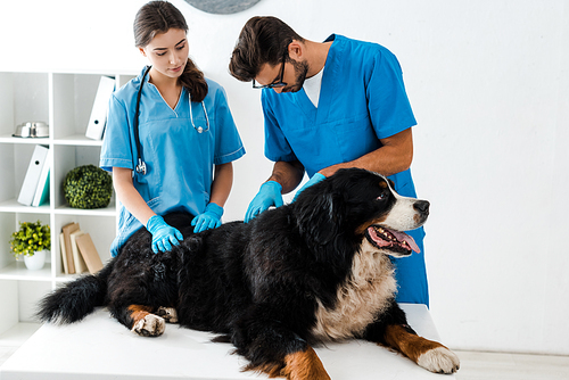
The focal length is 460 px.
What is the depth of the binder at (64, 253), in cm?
319.1
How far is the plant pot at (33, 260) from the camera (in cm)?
331.1
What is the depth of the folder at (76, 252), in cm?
321.7
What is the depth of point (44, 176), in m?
3.174
